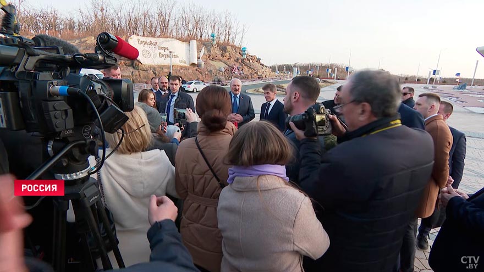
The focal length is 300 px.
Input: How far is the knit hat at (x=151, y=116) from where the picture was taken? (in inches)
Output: The camera is 80.6 inches from the knit hat at (x=151, y=116).
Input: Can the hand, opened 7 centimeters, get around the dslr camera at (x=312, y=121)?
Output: No
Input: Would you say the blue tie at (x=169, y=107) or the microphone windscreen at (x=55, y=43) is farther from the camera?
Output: It would be the blue tie.
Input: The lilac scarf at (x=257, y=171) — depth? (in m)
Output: Around 1.125 meters.
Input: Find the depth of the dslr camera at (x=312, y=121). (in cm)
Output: Somewhere near 138.7 centimeters.
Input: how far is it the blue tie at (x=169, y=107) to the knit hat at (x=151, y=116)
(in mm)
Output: I get 1718 millimeters.
